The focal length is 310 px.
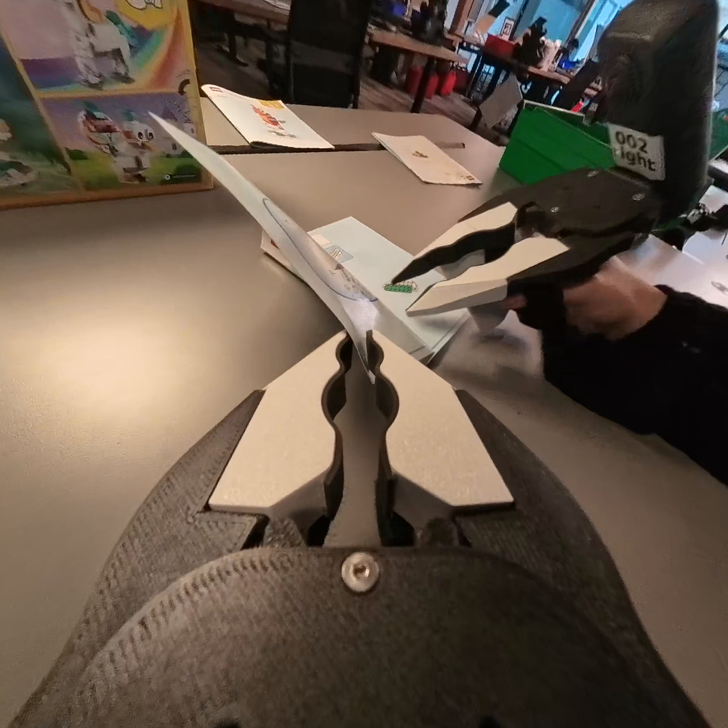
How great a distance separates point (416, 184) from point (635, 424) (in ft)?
1.304

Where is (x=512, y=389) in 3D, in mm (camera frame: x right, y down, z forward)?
(117, 20, 240)

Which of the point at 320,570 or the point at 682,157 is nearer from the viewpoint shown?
the point at 320,570

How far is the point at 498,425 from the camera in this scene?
0.084 metres

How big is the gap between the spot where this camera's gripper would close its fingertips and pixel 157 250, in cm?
19.2

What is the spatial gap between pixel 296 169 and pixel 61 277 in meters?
0.281

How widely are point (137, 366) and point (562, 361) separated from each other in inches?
12.18

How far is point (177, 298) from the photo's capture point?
0.210 metres

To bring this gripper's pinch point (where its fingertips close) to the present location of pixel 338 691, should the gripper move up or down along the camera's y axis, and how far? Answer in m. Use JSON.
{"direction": "down", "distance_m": 0.057}

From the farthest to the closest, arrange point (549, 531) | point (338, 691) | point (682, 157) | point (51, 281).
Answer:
1. point (51, 281)
2. point (682, 157)
3. point (549, 531)
4. point (338, 691)

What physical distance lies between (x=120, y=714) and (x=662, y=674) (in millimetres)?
72

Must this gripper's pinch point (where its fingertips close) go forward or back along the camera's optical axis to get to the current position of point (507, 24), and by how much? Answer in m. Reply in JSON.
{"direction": "forward", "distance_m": 4.418}

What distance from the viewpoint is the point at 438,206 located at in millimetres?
422

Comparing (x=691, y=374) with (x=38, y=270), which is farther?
(x=691, y=374)

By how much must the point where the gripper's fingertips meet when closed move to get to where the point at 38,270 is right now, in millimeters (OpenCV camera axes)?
(-208, -45, 43)

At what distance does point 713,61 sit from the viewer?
0.450 feet

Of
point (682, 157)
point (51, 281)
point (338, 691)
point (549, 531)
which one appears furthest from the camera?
point (51, 281)

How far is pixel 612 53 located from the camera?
148 millimetres

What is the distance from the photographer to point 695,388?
225mm

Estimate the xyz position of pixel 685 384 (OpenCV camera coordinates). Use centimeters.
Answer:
(23.7, 1.5, 22.5)

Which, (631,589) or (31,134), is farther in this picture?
(31,134)

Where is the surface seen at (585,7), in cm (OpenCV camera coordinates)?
(342.8, -552.6, 473.3)

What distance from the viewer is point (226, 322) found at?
0.684ft

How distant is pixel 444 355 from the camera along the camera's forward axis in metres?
0.244

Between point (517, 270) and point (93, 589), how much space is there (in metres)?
0.253

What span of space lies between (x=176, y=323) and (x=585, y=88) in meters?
5.238

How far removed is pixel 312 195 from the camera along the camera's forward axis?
0.348 metres
